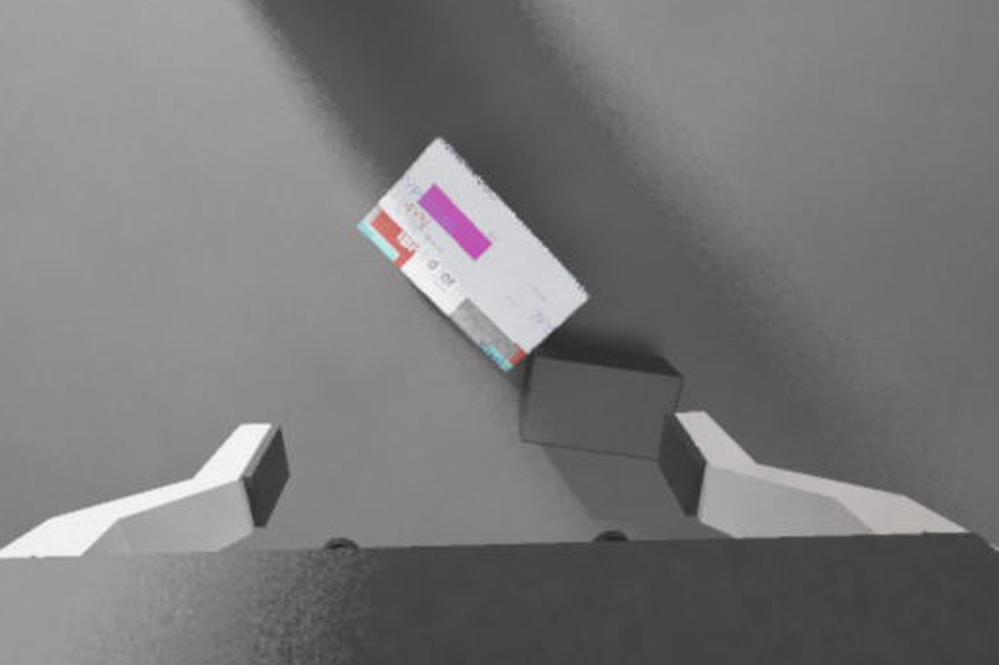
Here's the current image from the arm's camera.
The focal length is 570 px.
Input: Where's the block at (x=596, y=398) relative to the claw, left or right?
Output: right
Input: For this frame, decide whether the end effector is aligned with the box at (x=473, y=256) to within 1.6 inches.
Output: yes
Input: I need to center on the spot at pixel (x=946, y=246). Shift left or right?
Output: right
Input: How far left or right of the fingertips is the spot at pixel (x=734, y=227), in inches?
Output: right by 4.1 inches
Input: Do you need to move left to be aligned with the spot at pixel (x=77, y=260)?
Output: yes
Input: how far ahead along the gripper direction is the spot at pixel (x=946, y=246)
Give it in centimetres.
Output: 11.6 centimetres
